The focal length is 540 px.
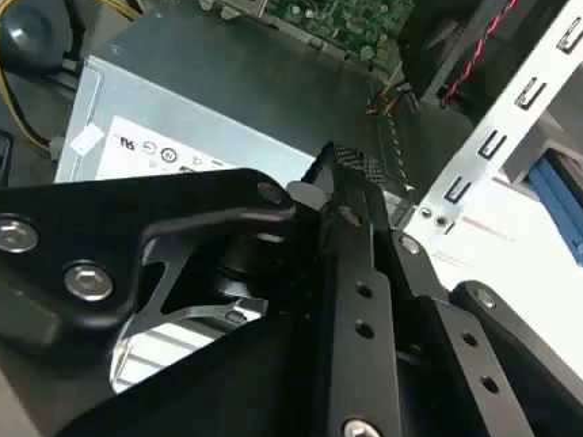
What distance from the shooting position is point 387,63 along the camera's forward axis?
1.090ft

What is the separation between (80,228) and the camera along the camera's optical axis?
0.08 meters

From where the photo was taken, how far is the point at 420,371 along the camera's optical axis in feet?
0.30

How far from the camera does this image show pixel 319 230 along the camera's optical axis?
118 millimetres

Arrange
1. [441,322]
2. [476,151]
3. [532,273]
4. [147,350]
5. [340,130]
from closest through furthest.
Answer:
[441,322]
[476,151]
[340,130]
[532,273]
[147,350]

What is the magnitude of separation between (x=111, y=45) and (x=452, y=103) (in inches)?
5.35

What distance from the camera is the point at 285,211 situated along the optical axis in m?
0.11

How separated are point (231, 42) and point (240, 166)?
0.09 meters

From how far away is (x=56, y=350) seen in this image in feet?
0.23

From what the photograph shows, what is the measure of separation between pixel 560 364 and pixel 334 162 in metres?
0.08

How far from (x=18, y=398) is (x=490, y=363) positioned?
70 mm

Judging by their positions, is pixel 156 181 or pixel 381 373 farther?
pixel 156 181

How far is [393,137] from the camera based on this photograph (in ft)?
0.90

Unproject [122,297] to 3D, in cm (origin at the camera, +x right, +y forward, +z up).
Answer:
(-2.3, 7.4, -1.1)

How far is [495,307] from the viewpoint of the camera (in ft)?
0.38

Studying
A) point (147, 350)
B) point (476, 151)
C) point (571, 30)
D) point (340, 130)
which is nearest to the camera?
point (571, 30)

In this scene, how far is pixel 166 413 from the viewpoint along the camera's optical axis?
65 mm

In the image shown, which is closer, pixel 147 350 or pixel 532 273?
pixel 532 273

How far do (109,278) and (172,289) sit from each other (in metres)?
0.03

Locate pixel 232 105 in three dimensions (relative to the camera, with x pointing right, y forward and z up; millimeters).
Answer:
(-24, 221, 46)

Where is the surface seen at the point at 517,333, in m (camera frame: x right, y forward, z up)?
(0.045, 0.106, -0.023)

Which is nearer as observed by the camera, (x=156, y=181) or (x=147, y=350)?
(x=156, y=181)

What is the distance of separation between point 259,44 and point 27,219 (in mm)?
236
